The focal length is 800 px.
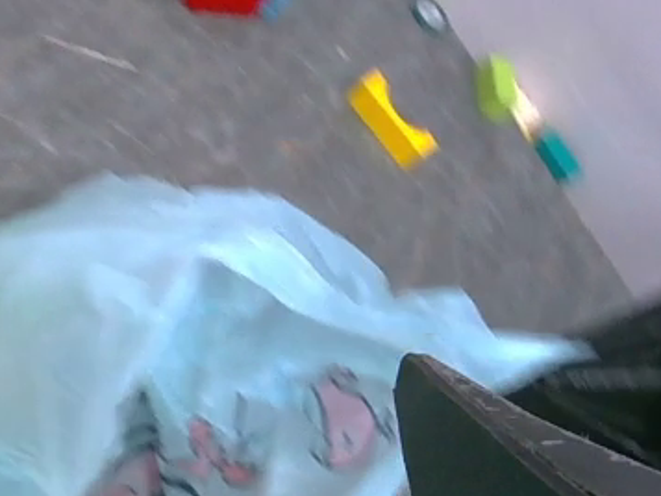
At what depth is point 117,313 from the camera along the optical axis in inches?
10.45

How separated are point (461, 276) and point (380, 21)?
25.0 cm

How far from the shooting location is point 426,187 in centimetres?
69.8

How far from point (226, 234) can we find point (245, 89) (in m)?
0.331

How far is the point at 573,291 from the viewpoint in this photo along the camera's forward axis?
0.745 metres

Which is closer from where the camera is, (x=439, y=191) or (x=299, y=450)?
(x=299, y=450)

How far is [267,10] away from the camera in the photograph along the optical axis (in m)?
0.676

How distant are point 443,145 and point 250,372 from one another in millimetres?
365

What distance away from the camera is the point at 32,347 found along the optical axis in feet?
0.924

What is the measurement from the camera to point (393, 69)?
0.736 m

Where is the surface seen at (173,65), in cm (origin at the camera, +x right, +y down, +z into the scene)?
(-12.1, -13.9, 60.3)

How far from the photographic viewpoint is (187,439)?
1.402 ft

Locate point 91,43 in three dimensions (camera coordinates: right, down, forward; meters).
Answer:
(-0.175, -0.150, 0.571)

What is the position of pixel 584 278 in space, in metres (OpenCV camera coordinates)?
(0.219, 0.028, 0.760)

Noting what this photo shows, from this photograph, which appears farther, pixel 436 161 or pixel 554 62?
pixel 554 62

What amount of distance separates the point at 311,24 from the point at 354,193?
0.162 m

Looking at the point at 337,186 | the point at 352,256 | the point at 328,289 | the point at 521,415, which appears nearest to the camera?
the point at 521,415

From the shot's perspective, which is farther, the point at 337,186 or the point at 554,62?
the point at 554,62

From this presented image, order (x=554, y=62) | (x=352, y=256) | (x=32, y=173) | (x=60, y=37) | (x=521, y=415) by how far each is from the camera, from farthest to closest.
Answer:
(x=554, y=62) → (x=60, y=37) → (x=32, y=173) → (x=352, y=256) → (x=521, y=415)

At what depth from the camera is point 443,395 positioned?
127mm

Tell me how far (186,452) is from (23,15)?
334mm

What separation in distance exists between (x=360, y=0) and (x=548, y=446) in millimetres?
695

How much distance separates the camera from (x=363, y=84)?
0.673 meters
